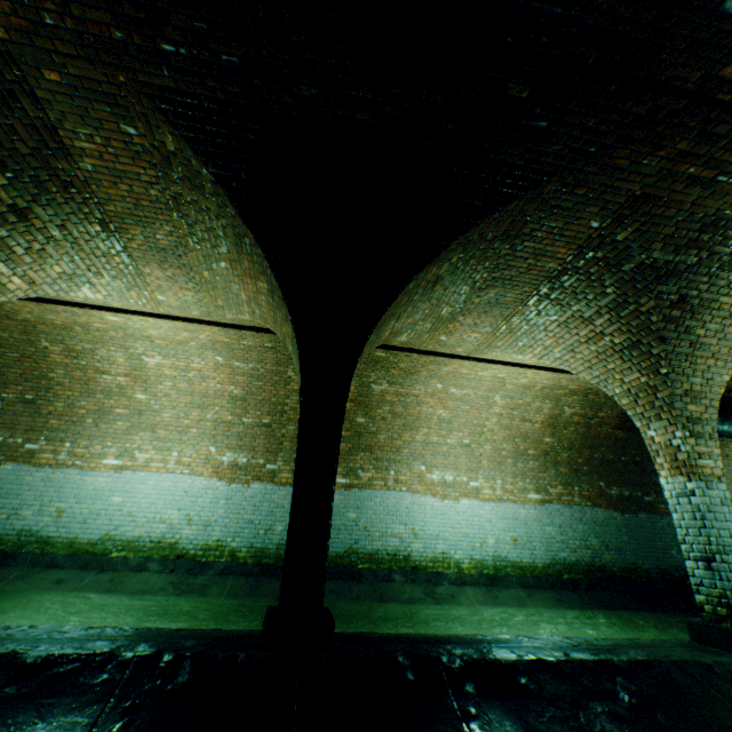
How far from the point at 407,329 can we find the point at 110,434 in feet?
22.9

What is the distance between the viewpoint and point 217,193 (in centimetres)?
384

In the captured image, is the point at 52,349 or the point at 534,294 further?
the point at 52,349

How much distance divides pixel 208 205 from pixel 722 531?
7199 millimetres

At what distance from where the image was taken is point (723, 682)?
134 inches

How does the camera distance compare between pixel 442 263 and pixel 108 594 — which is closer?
pixel 442 263

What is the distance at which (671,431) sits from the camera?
4961 millimetres

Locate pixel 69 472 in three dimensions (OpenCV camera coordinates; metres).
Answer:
(-6.28, 2.26, 7.74)

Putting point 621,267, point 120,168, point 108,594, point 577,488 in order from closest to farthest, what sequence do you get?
point 120,168 < point 621,267 < point 108,594 < point 577,488

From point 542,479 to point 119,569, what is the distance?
9.80m

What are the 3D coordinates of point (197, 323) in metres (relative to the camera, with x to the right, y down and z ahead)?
(-3.11, -0.79, 6.74)

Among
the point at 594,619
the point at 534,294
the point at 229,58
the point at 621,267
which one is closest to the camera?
the point at 229,58

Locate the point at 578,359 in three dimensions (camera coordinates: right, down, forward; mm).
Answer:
(3492, -104, 6023)

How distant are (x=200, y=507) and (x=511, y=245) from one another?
7.85 m

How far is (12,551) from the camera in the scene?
22.9 feet

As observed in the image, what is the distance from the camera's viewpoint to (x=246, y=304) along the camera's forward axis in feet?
18.6

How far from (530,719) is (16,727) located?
11.4 ft

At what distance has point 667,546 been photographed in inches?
376

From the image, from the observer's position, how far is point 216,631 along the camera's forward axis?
3574mm

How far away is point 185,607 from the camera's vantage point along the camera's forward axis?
607 cm

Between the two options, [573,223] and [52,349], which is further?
[52,349]

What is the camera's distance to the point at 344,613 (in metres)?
6.42

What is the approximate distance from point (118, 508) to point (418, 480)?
6.60 m
